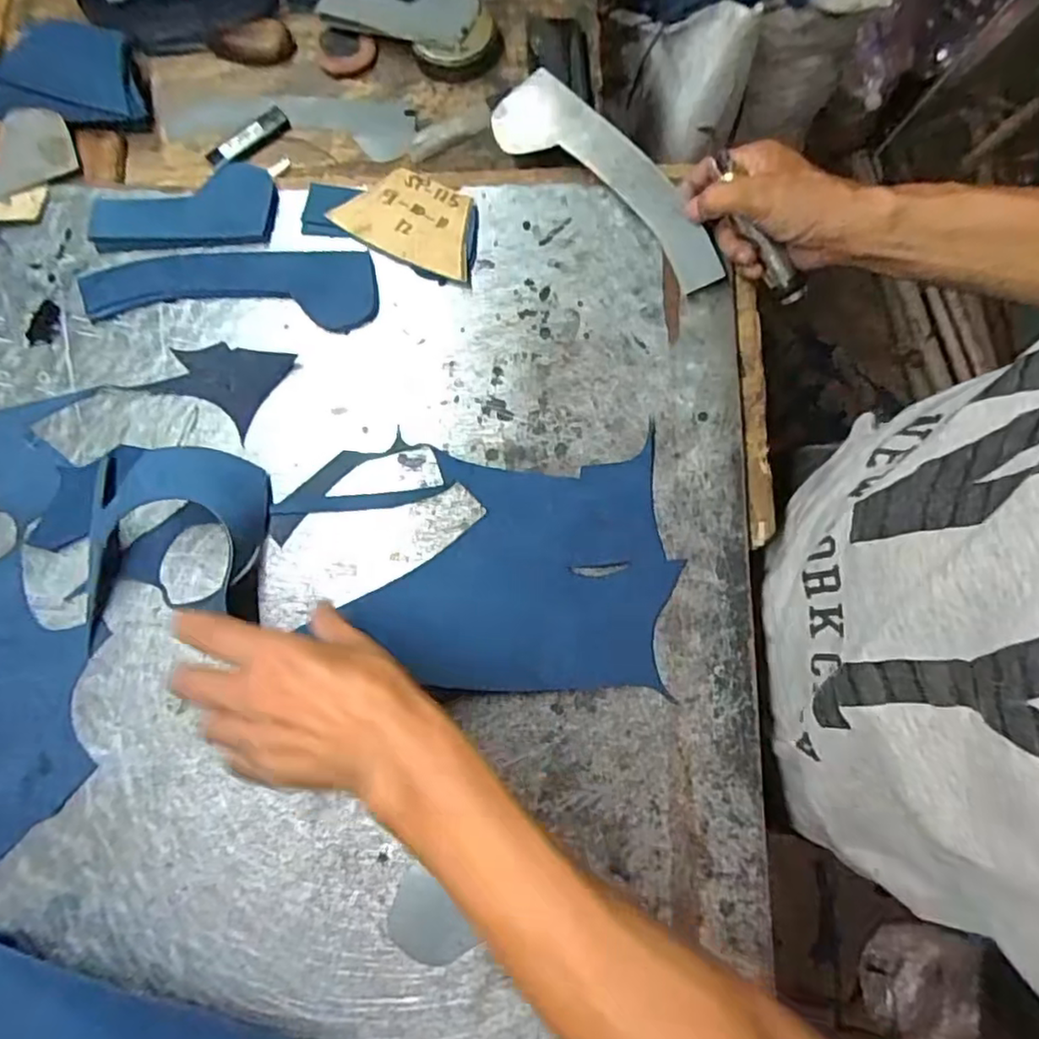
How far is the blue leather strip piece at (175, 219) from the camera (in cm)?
52.9
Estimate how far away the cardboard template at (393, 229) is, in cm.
52.6
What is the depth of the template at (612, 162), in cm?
50.9
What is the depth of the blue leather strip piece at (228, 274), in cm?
51.7
